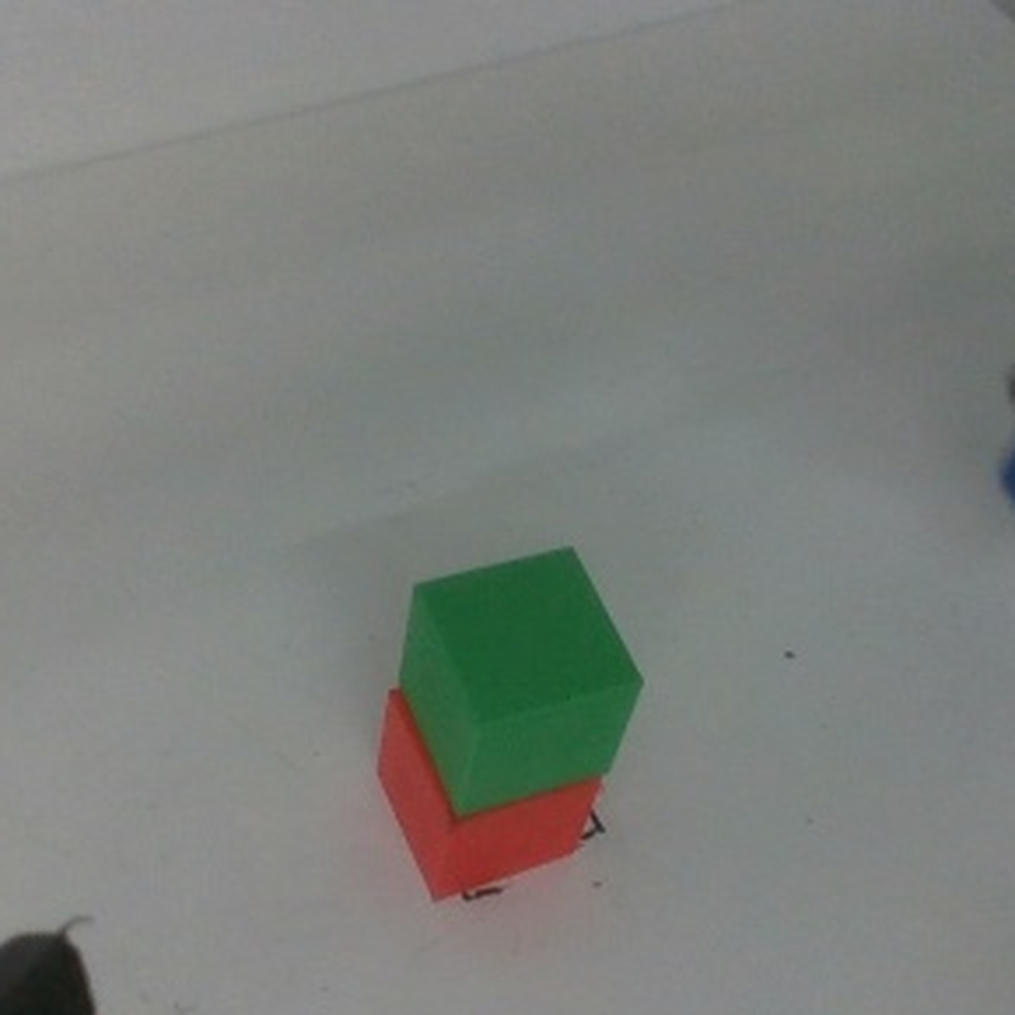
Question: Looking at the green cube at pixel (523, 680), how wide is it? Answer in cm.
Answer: The width of the green cube at pixel (523, 680) is 6.2cm.

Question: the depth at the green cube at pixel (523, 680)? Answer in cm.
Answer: The z-distance from the camera to the green cube at pixel (523, 680) is 41.5cm.

